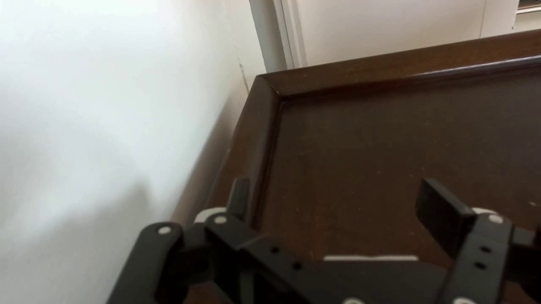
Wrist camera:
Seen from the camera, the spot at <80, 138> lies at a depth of 16.8 centimetres.
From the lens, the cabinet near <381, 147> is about 27.9 centimetres away.
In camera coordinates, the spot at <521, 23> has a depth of 136.6 centimetres.
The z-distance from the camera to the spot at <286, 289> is 7.8 centimetres.
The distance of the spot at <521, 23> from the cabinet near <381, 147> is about 158.0 centimetres.
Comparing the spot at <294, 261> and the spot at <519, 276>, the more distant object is the spot at <519, 276>.
